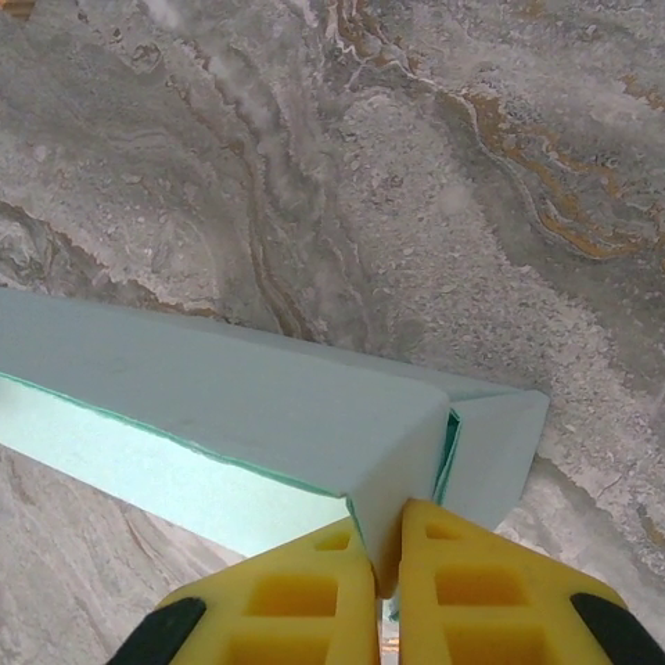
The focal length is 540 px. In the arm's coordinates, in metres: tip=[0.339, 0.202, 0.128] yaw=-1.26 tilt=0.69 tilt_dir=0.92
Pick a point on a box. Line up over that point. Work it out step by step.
Box: at (229, 402)
Going straight down, the gripper lands at: (461, 494)
Offset right in the picture: about -0.031 m
Offset up in the picture: about 0.024 m
Picture right, in the arm's axes = (cos(yaw), sin(yaw)) = (cos(-1.26), sin(-1.26)) = (0.306, -0.952)
Picture up, in the arm's axes = (-sin(yaw), cos(yaw)) = (0.952, 0.306)
Move = offset right * picture right + offset up * picture up = -0.031 * (0.306, -0.952) + 0.024 * (0.952, 0.306) = (0.013, 0.037) m
Target = tip + move = (0.339, 0.202) + (0.013, 0.037) = (0.352, 0.239) m
Length of the move = sqrt(0.013^2 + 0.037^2) = 0.039 m
Lined up to begin with (within 0.02 m)? 0.039 >= 0.02, so no
